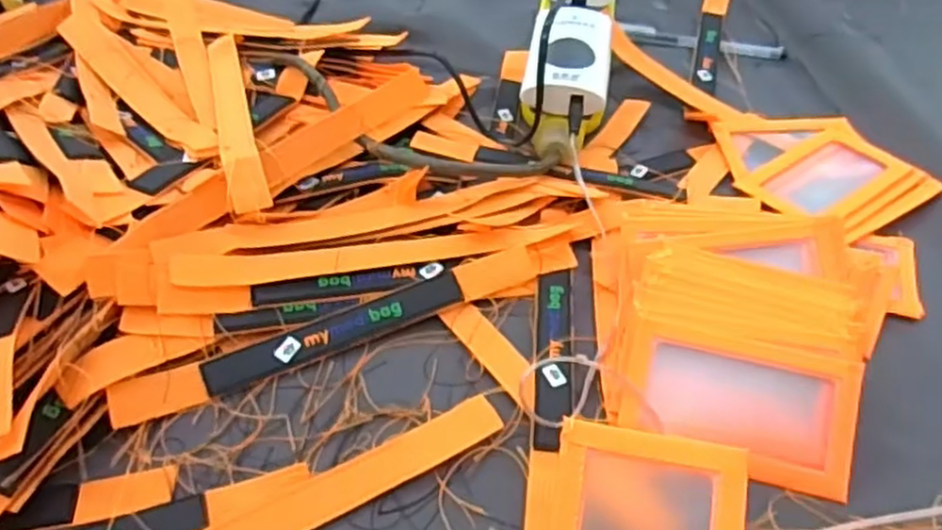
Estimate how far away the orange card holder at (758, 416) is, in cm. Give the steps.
Edge pixels: (615, 388), (854, 434)
Actual size ≈ 11.5 cm
Apparent size = sqrt((854 - 615)^2 + (434 - 388)^2) = 243 px
Focal length ≈ 740 px
Distance from the camera = focal length * actual size / apparent size = 740 * 11.5 / 243 = 35.0 cm
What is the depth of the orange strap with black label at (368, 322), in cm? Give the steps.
Edge pixels: (109, 411), (572, 251)
Actual size ≈ 25.6 cm
Apparent size = sqrt((572 - 109)^2 + (411 - 251)^2) = 490 px
Distance from the camera = focal length * actual size / apparent size = 740 * 25.6 / 490 = 38.7 cm
